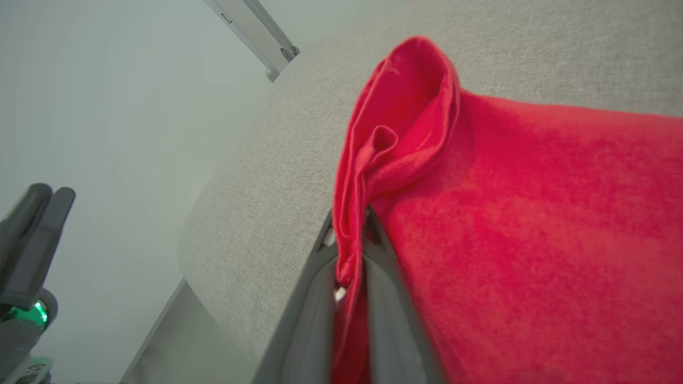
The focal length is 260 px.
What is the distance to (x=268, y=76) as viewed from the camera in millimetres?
860

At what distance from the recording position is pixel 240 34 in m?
0.803

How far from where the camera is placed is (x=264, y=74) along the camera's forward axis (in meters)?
0.851
